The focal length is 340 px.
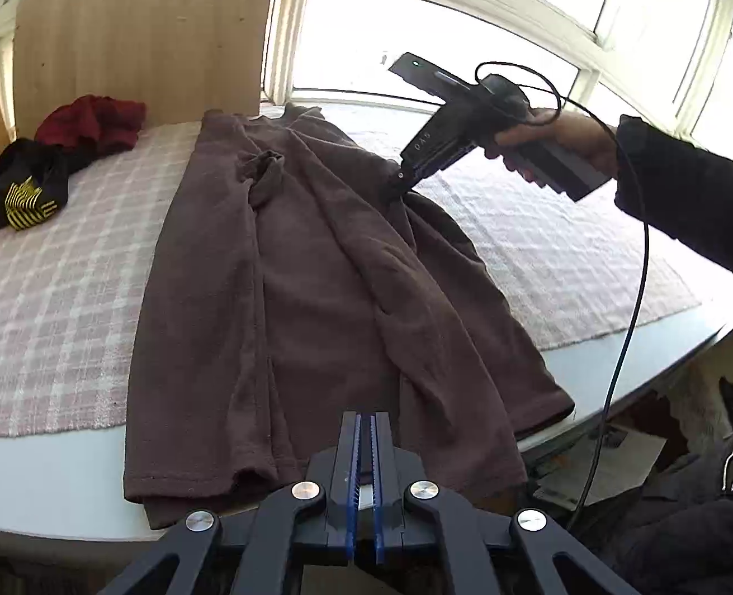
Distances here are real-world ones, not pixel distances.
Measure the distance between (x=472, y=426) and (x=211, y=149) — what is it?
0.472 metres

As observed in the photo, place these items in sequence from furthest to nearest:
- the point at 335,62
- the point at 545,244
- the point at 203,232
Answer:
the point at 335,62 → the point at 545,244 → the point at 203,232

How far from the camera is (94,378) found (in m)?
0.209

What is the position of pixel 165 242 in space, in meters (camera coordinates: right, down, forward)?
(-0.193, -0.057, 0.289)

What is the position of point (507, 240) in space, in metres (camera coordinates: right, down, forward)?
(0.199, -0.084, 0.454)

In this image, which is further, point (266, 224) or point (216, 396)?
point (266, 224)

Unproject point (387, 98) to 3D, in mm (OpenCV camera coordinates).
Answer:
(54, -550, 833)

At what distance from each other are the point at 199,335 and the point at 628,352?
491mm

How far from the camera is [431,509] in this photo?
0.067m

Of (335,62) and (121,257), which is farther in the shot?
(335,62)

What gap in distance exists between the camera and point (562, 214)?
1.917 feet

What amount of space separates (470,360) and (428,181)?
361 mm

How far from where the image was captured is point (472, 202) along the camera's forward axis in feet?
1.662

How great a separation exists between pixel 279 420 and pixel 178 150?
1.632 ft

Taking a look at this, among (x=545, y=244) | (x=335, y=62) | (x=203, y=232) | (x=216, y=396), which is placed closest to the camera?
(x=216, y=396)

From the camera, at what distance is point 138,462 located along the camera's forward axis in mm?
161

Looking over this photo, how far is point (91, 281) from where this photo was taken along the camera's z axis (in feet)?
0.898

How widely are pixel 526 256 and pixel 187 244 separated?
1.363 ft

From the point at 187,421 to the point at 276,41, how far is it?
2.410 feet

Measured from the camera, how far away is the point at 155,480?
15.8 cm

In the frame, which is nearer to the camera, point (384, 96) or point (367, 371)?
point (367, 371)

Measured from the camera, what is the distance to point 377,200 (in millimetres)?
378

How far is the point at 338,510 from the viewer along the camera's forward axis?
7.1 centimetres
